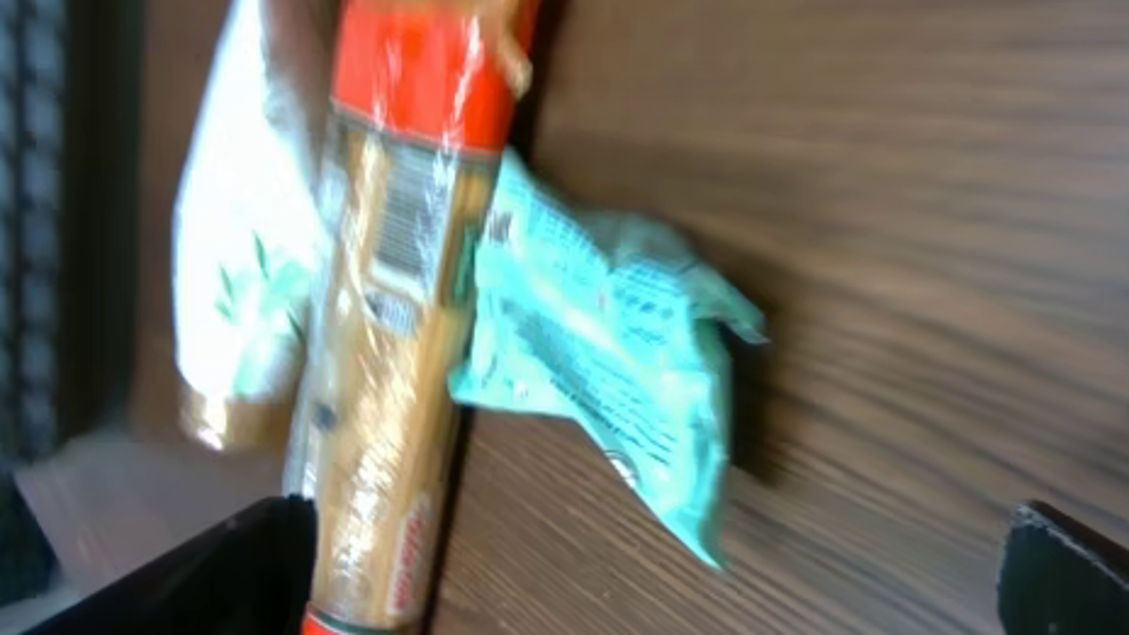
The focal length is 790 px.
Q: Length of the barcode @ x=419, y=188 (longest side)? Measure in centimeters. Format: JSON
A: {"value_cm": 4.5}
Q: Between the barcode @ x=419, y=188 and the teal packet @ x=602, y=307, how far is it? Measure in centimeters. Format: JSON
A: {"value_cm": 9.2}
